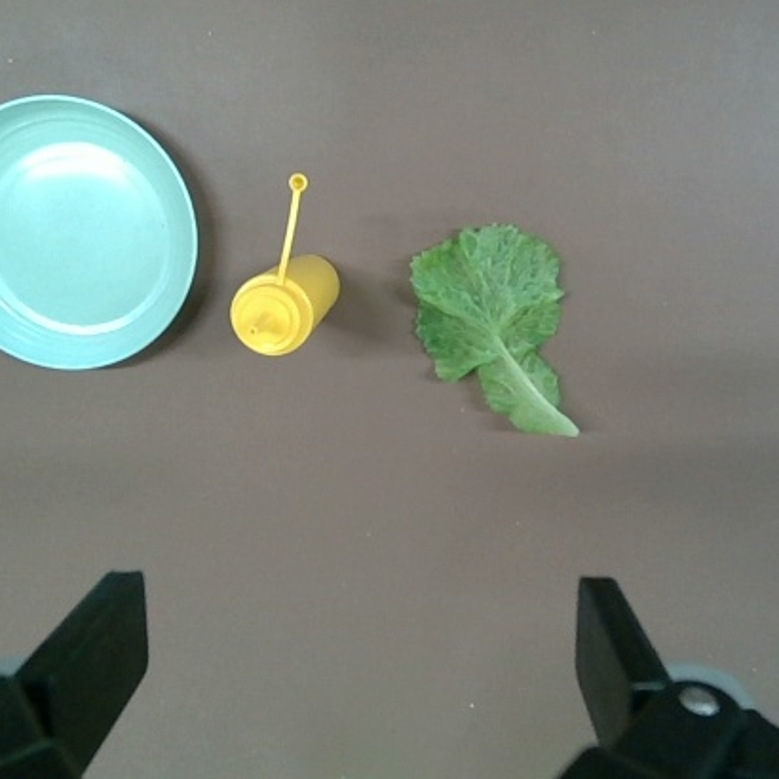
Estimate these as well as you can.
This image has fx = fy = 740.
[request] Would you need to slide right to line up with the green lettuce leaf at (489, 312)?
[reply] Yes
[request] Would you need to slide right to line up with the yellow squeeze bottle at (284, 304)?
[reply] No
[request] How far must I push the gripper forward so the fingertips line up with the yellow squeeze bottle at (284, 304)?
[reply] ~10.0 in
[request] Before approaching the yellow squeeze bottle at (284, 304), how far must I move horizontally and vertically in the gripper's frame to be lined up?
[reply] Left 2.4 in / up 1.7 in
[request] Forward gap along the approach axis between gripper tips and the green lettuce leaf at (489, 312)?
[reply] ~15.1 in
